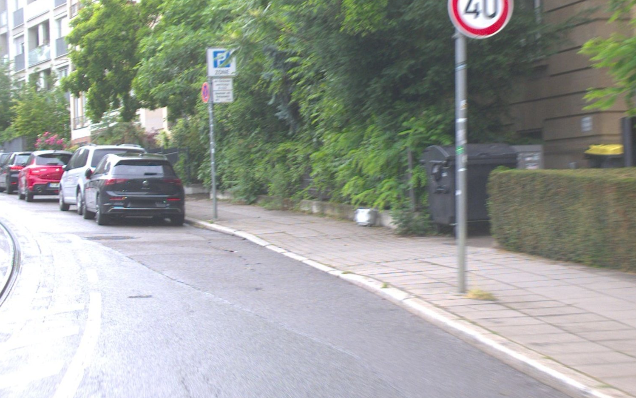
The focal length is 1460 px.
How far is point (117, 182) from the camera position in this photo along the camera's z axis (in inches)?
1149

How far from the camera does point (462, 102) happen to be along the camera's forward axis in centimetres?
2408

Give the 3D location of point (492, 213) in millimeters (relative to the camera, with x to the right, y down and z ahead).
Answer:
(2708, 224, 22685)

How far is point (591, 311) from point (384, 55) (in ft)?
38.8

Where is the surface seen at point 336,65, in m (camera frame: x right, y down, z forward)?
(0.31, -2.20, 24.14)

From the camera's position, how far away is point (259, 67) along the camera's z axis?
2733cm

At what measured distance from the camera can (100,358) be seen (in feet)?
37.9

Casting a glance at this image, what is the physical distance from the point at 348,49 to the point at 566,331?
12.6m

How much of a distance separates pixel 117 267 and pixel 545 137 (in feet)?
31.4

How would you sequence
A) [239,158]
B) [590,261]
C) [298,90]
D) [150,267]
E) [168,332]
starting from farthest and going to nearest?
[239,158], [298,90], [150,267], [590,261], [168,332]

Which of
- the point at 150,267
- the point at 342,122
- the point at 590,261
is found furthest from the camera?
the point at 342,122

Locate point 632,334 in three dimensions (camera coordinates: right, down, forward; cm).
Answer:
(249, 106, 1154)

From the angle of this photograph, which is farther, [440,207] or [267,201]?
[267,201]

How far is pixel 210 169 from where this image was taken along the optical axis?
141 ft

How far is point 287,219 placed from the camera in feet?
105

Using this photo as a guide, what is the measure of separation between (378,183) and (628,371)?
50.6 feet

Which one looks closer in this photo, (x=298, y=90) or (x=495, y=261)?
(x=495, y=261)

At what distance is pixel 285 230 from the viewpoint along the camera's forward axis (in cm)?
2879

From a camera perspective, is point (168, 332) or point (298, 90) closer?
point (168, 332)

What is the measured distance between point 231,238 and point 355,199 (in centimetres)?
305

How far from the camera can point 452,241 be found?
23.6m

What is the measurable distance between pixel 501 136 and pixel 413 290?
9.05m

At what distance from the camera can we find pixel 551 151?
27.7m
